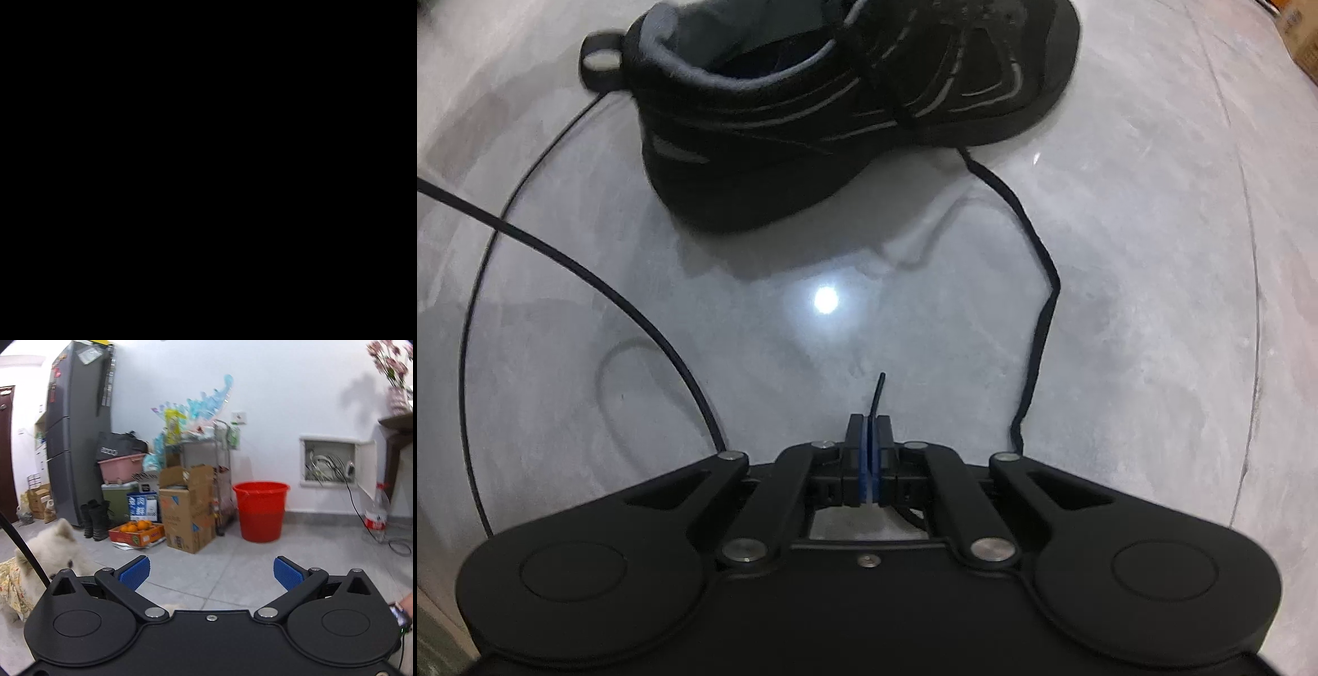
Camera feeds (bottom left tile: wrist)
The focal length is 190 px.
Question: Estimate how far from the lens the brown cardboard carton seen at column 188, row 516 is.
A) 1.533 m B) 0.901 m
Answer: B)

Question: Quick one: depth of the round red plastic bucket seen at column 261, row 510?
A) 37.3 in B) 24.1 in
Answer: A)

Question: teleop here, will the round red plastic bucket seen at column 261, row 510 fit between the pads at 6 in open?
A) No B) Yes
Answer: A)

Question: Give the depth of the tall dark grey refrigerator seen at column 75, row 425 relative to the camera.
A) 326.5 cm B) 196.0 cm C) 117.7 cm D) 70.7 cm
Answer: C)

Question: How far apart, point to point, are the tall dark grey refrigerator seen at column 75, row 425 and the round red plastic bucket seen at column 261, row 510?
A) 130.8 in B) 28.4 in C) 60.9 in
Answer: C)

